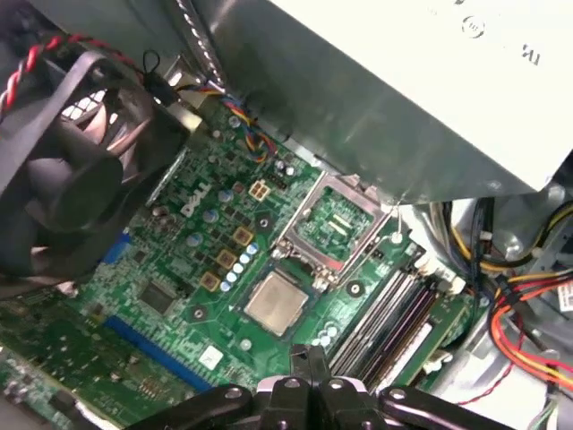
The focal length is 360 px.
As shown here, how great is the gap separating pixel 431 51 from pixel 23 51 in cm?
11.4

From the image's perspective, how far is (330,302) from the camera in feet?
0.780

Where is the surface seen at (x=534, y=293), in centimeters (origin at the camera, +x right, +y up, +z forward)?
(13.7, -4.1, 19.3)

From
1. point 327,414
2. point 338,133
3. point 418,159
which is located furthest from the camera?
point 338,133

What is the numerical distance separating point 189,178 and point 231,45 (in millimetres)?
109

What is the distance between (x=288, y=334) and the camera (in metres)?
0.236

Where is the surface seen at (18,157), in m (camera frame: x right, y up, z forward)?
(-0.072, 0.017, 0.094)

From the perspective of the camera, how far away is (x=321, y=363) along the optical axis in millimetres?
134

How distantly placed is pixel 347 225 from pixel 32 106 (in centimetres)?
18.3

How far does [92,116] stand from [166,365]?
0.522ft

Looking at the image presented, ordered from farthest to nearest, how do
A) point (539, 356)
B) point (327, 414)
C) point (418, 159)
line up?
point (539, 356), point (418, 159), point (327, 414)

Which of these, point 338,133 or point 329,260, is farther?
point 329,260

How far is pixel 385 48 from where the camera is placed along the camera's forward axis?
3.74 inches

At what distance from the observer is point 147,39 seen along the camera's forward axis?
16.5cm

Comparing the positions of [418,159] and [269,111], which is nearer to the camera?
[418,159]

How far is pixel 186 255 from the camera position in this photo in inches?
9.38

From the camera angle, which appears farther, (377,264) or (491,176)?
(377,264)

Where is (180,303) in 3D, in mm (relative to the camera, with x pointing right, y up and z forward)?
(-72, -57, 239)

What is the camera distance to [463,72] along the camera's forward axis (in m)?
0.095

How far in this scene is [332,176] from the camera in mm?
212

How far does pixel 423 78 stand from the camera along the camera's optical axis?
0.311 ft

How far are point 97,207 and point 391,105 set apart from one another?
0.407ft

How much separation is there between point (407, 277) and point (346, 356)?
0.218ft
